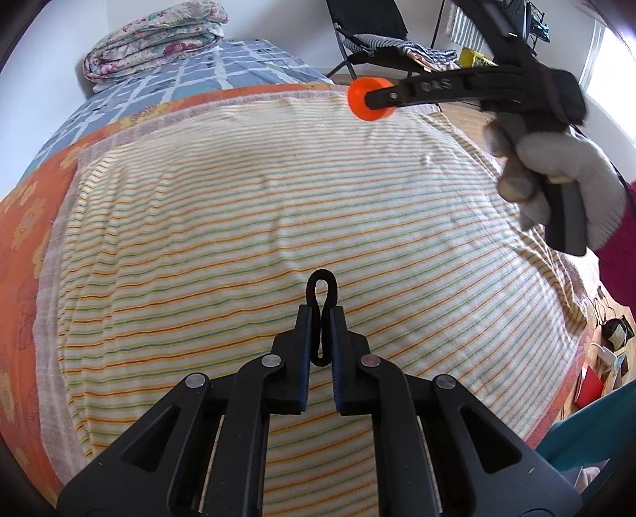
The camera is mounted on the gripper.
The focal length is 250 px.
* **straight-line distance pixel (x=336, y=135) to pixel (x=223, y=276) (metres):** 0.206
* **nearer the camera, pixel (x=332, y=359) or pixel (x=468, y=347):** pixel (x=332, y=359)
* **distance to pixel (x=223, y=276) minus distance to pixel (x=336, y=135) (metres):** -0.114
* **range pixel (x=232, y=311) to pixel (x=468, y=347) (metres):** 0.161
